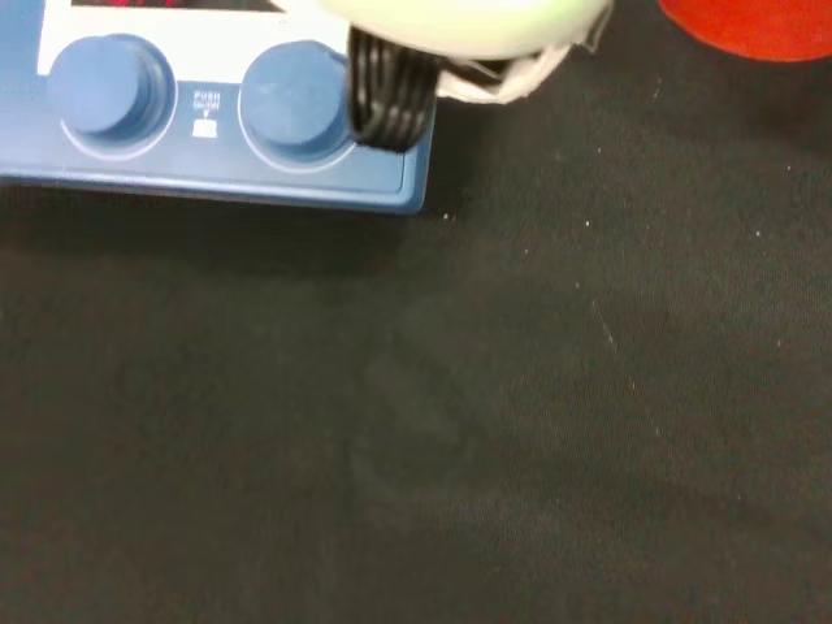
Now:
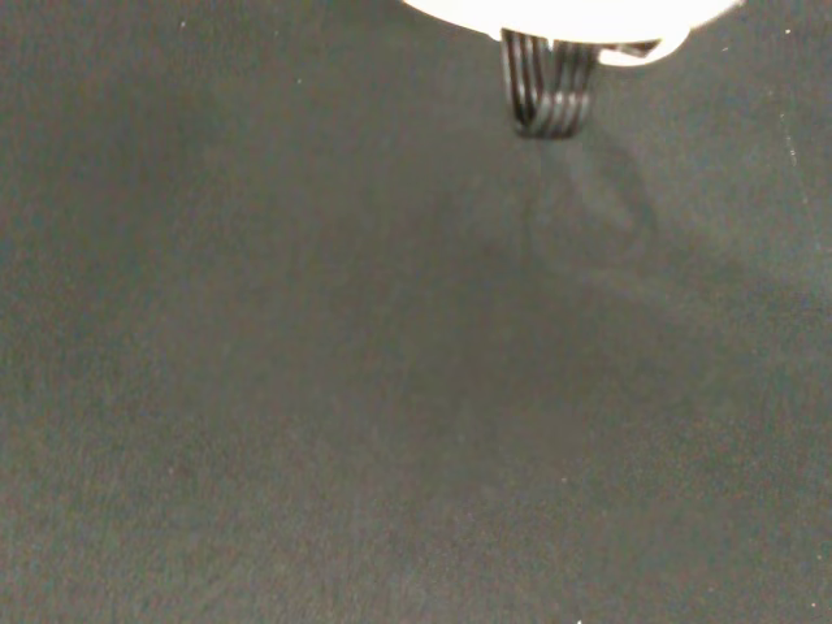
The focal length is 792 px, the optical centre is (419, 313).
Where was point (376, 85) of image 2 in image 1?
[189, 337]
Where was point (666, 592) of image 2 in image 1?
out of view
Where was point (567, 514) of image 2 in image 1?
out of view
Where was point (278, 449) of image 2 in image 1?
out of view
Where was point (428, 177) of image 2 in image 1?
[243, 420]
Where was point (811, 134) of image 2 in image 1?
[626, 317]
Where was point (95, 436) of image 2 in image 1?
out of view
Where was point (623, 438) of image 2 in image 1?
out of view
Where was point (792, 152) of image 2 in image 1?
[609, 339]
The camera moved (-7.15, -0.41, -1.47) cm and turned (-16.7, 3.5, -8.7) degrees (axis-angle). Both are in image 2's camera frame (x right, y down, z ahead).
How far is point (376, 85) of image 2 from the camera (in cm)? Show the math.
Same point in image 1: (189, 337)
Lens distortion: small
Corrected for the turn = (189, 337) rotated by (16.7, -3.5, 8.7) degrees = (142, 58)
Parallax in x = 142 - 376 = -234 px
Pixels from centre = 142 - 419 = -277 px
Depth = (focal length × move right - pixels from centre × move ahead) / parallax = (792 × (-7.15) - (-277) × (-1.47)) / (-234) = (-5662.8 - 407.19) / (-234) = -6069.99 / (-234) = 25.9 cm
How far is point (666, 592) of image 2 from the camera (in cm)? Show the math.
Same point in image 1: out of view, so can't triangulate
Depth by eye ≈ 23.8 cm
